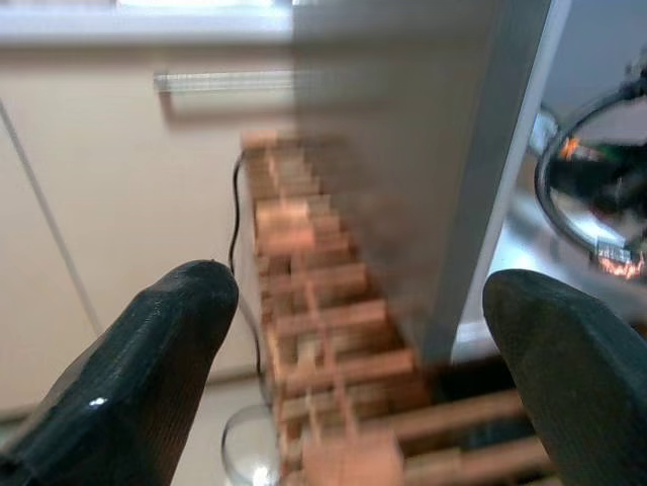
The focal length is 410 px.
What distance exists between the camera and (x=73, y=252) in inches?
25.38

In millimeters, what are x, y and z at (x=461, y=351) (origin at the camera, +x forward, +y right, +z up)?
(265, 86, -71)

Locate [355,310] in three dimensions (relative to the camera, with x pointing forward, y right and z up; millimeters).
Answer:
(317, 21, -53)

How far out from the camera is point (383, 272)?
314mm

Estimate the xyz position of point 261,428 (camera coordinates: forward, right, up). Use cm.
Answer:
(88.4, -14.3, -40.2)

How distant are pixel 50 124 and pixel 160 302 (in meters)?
0.589

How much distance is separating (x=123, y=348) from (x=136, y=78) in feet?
1.821

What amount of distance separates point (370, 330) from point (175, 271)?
0.780 feet

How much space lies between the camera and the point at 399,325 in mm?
292

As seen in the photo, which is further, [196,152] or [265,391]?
[265,391]

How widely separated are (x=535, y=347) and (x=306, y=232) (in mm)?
329

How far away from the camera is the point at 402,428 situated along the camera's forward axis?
9.25 inches

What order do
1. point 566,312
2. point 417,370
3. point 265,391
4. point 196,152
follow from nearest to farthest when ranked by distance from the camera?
point 566,312
point 417,370
point 196,152
point 265,391

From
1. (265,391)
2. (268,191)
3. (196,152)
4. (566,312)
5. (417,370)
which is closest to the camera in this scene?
(566,312)

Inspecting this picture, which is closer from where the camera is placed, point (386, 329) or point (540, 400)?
point (540, 400)

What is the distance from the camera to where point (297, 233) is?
402 mm

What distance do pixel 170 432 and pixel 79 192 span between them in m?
0.629

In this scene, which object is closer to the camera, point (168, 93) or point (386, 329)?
point (386, 329)

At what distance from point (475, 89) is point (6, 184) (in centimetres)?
64.1

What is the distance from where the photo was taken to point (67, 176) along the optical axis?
576mm

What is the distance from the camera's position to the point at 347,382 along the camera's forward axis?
0.262 meters

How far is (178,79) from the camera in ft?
1.749

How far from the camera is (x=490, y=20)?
156 mm
